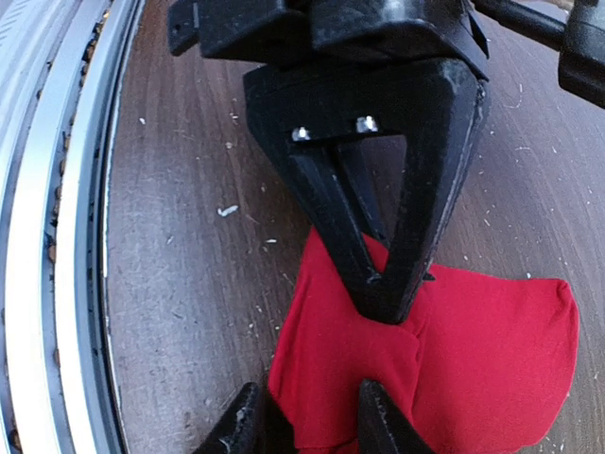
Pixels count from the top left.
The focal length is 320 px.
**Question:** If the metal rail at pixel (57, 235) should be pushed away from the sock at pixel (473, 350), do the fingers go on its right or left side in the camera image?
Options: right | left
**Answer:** right

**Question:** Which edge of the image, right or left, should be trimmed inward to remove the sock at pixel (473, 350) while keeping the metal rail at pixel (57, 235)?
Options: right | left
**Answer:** right

